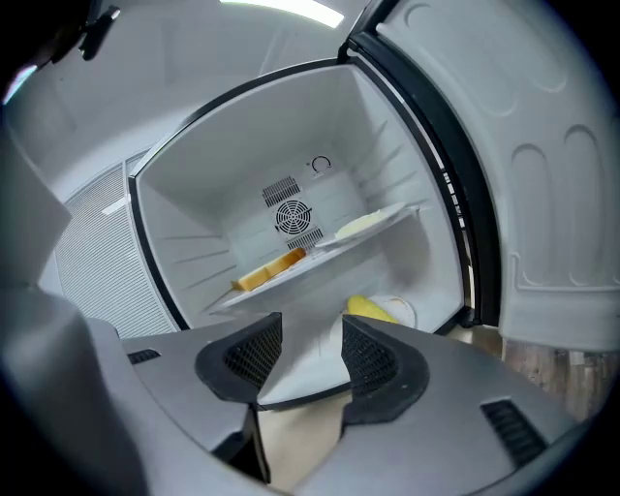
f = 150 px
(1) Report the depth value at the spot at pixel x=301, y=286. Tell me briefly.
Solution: 35.4cm.
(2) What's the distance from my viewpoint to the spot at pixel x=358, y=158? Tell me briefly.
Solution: The camera is 25.8cm from the spot at pixel x=358, y=158.
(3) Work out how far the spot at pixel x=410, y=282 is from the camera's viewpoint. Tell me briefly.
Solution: It's about 27.5cm away.
